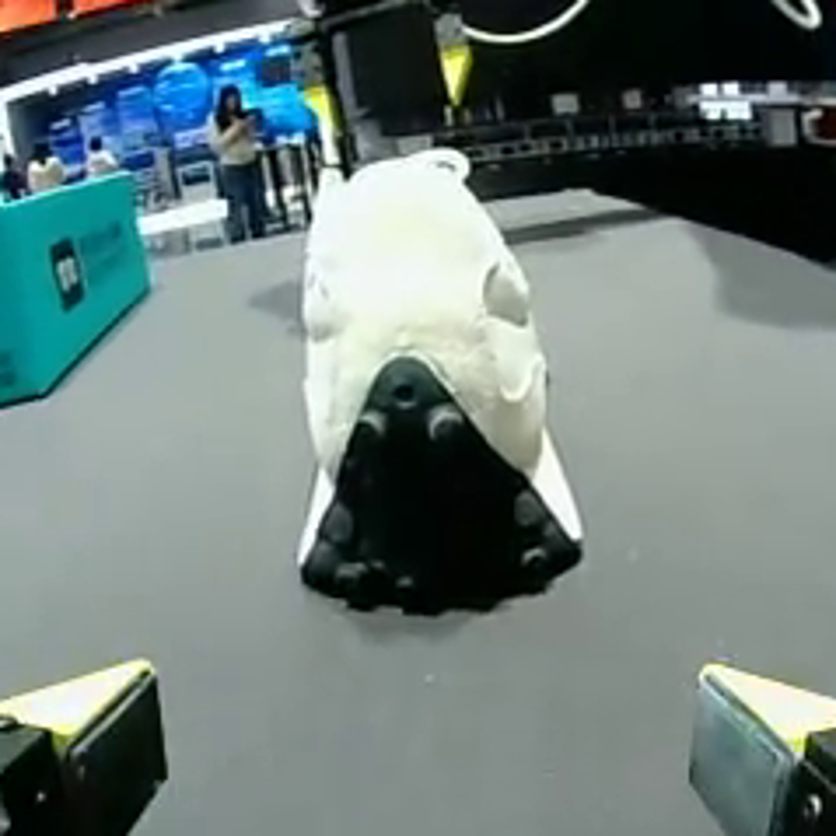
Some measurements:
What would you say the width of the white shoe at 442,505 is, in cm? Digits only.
7.0
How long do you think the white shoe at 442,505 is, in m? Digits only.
0.134
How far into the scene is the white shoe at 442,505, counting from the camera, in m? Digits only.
0.205
